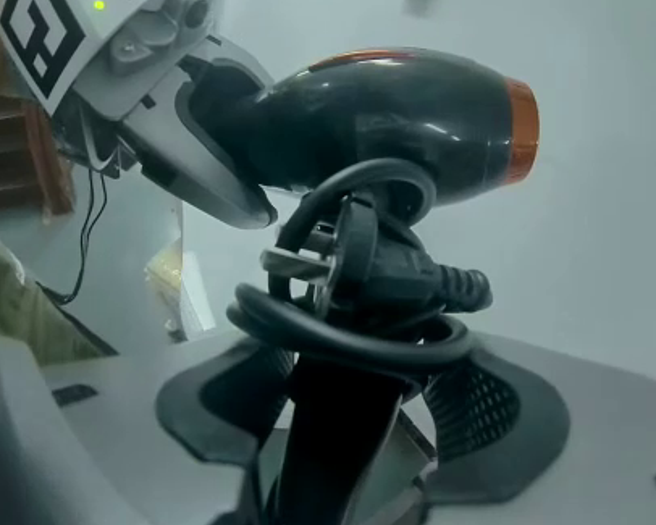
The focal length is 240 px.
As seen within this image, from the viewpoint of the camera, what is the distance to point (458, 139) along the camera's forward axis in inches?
3.49

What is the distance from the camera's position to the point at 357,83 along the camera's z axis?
0.092 metres

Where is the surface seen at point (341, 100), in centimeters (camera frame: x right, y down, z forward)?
(0.5, -7.3, 9.6)

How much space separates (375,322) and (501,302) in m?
0.552

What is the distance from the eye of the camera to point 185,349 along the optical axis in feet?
0.271

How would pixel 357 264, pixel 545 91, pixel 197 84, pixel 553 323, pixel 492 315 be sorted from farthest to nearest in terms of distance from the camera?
pixel 492 315, pixel 553 323, pixel 545 91, pixel 197 84, pixel 357 264

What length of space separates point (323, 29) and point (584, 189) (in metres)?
1.047

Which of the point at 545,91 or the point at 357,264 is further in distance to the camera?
the point at 545,91

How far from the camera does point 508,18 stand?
26.1cm

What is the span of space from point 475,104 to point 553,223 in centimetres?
46.1

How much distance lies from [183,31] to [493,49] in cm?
58.8

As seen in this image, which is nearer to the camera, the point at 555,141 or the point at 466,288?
the point at 466,288

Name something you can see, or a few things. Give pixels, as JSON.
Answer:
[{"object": "black cord", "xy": [359, 288]}]

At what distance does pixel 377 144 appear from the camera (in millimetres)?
98

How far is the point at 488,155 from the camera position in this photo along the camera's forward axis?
90 millimetres

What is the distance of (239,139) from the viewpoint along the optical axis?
0.113 m

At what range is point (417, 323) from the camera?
0.298ft

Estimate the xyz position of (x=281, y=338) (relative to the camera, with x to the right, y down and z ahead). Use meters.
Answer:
(-0.015, 0.024, 0.080)
